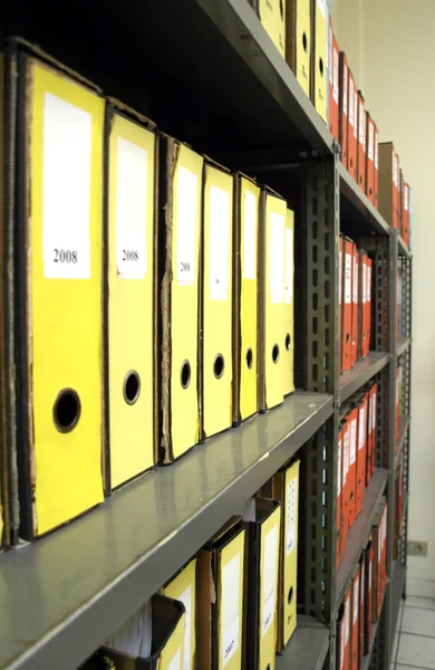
<question>Need the white label at (65, 191)'s length.</question>
<answer>12.9 cm</answer>
<question>Report the longest visible dimension of the file folder at (58, 288).</question>
<answer>33.7 cm</answer>
<question>Based on this photo, what's the distance between the file folder at (58, 288) and the white label at (65, 191)?</question>
<answer>7.1 cm</answer>
<question>Can you tell how far the white label at (65, 191) is from the camera?</question>
<answer>69.3 cm</answer>
